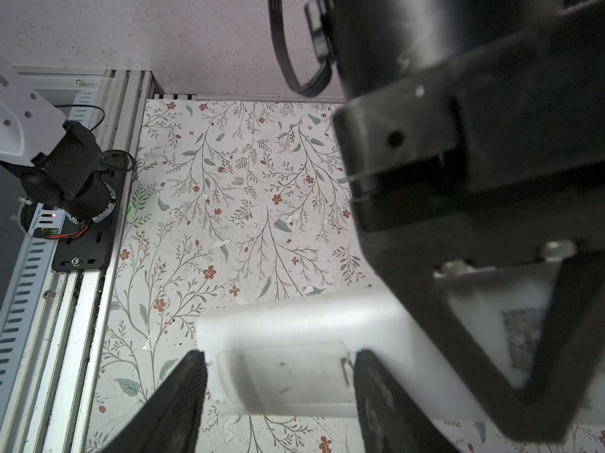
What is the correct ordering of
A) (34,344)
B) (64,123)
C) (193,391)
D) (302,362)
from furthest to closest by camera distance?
(34,344) > (64,123) > (302,362) > (193,391)

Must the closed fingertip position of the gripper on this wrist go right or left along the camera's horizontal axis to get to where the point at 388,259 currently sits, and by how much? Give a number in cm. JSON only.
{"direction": "right", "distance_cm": 3.2}

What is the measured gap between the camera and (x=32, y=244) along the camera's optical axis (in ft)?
1.100

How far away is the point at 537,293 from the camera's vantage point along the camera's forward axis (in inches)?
3.30

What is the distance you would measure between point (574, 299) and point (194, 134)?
0.521m

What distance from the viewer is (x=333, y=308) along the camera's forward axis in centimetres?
10.2

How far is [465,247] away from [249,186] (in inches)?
16.20

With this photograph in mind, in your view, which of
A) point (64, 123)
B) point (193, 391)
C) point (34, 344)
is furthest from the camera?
point (34, 344)

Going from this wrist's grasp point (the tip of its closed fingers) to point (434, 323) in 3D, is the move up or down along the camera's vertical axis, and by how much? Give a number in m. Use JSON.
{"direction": "up", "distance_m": 0.021}

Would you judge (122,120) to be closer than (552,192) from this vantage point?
No

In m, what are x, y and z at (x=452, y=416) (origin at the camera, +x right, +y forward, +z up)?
(0.053, 0.097, -0.063)

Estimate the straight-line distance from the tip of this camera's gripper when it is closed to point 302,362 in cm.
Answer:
1.3

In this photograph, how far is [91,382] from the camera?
0.292 metres

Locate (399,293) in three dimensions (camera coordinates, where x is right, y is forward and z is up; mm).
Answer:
(27, 76, -18)

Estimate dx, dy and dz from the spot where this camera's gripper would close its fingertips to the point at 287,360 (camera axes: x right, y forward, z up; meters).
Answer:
(0.003, 0.010, -0.003)

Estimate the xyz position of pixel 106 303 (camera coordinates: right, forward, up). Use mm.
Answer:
(-271, 328, -100)

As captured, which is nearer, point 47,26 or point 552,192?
point 552,192

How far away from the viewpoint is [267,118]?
0.523 meters

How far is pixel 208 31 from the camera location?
477 mm

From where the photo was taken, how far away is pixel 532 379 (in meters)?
0.085

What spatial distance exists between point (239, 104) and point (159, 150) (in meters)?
0.189

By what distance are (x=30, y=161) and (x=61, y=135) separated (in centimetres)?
4.0

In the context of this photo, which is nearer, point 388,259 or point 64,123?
point 388,259

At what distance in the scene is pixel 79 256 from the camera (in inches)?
13.15

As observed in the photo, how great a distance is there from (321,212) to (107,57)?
1.743ft

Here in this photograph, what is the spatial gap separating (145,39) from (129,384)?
1.857ft

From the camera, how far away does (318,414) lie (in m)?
0.109
